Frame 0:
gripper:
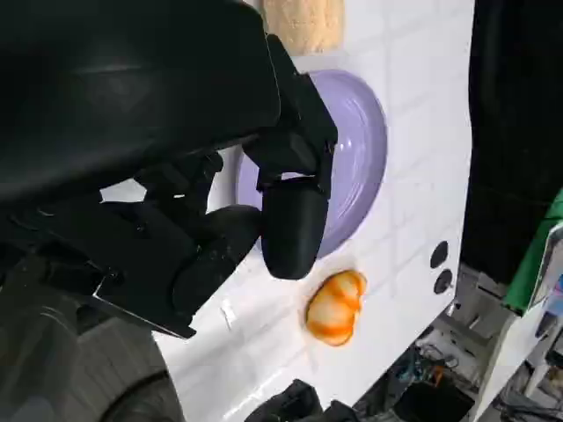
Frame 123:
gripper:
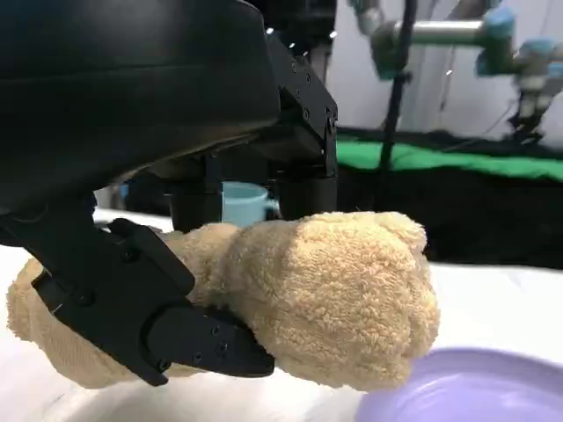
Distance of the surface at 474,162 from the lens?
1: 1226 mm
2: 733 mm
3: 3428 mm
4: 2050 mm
2
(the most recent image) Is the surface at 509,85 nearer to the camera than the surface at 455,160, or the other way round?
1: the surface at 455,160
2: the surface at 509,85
1
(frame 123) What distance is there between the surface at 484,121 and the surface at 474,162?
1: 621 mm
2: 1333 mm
1
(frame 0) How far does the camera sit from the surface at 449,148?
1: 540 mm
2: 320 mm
1
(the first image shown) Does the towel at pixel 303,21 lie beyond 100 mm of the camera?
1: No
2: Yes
2
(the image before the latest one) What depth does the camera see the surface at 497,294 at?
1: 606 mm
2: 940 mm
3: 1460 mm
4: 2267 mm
2
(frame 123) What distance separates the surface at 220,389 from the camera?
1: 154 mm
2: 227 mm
2
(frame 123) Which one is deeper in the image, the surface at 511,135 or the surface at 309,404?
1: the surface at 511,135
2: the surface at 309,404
1
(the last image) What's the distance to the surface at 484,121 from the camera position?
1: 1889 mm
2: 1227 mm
2
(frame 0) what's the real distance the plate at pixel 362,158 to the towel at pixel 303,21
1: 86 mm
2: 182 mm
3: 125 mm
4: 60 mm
2
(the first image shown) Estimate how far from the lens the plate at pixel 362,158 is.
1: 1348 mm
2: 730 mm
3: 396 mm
3
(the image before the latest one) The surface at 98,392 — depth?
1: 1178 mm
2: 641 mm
1
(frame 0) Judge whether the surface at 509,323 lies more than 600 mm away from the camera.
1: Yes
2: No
1
